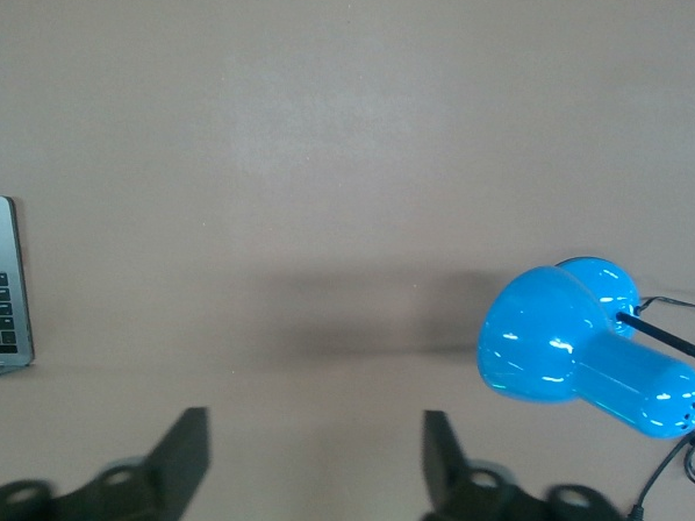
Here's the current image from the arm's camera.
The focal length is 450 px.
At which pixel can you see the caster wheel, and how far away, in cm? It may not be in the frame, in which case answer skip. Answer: skip
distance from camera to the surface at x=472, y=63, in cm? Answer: 51.4
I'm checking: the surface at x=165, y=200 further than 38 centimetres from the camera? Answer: yes
